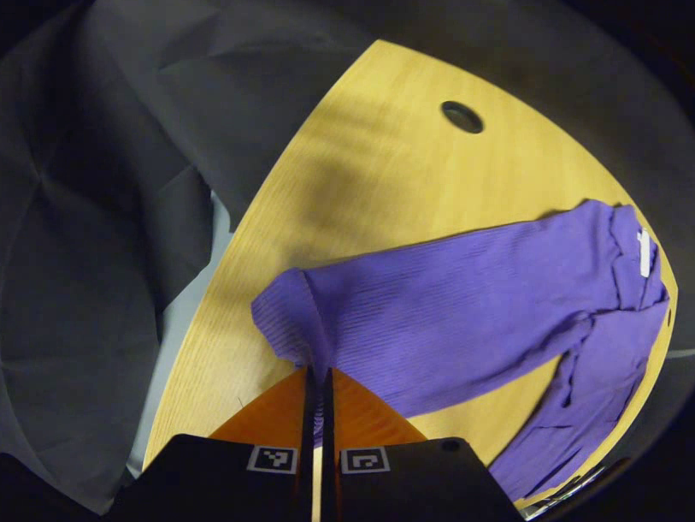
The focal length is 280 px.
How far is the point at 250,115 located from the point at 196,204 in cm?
33.7

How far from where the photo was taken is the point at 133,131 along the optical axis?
0.343 m

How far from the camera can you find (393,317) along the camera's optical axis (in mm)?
167

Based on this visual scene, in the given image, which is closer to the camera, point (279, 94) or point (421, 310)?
point (421, 310)

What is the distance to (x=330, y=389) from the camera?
0.113 m

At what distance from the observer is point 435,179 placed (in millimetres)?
207

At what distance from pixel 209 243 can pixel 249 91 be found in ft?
1.797

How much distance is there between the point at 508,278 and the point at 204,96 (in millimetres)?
538

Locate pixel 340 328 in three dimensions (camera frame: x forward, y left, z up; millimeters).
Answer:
(160, 4, -46)

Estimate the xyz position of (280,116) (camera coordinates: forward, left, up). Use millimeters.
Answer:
(401, 107, 284)

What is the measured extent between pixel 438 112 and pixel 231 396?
328 mm

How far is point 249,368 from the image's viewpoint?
0.158 metres

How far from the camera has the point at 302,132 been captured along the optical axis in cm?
19.4

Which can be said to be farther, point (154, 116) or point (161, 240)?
point (161, 240)

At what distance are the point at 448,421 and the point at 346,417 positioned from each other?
5.42 inches

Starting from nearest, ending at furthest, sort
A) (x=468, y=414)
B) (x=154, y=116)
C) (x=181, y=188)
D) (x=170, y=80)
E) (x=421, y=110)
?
1. (x=468, y=414)
2. (x=421, y=110)
3. (x=170, y=80)
4. (x=154, y=116)
5. (x=181, y=188)

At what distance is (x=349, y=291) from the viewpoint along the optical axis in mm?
165

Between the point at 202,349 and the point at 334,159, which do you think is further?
the point at 334,159

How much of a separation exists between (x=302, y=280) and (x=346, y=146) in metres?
0.125

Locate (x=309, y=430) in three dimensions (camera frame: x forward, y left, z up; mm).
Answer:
(78, 12, -67)

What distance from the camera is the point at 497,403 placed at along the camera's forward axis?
183mm

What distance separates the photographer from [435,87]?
23.3cm

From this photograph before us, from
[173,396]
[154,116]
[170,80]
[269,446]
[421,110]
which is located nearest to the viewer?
[269,446]
